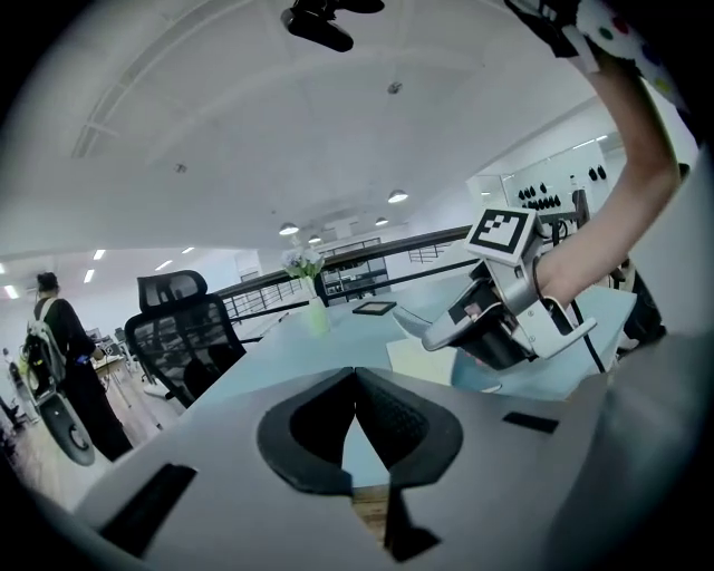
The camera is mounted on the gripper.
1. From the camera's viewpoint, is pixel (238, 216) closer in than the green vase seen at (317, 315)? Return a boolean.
false
